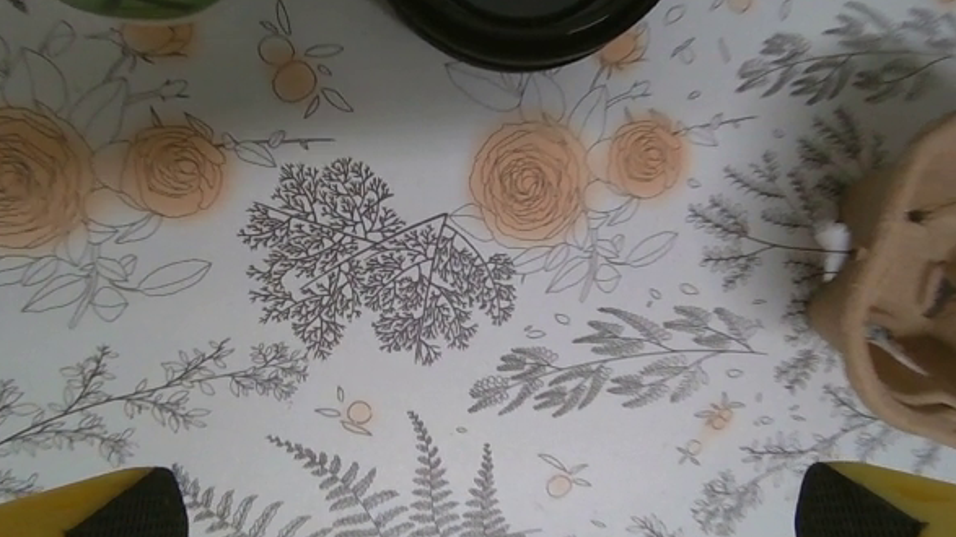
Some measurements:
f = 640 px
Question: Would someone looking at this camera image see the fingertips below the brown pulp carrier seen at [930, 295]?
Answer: yes

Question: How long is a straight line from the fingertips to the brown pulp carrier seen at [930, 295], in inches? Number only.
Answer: 9.0

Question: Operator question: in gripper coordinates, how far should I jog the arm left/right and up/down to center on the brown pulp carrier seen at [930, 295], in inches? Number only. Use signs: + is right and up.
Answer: 6.8, -1.8

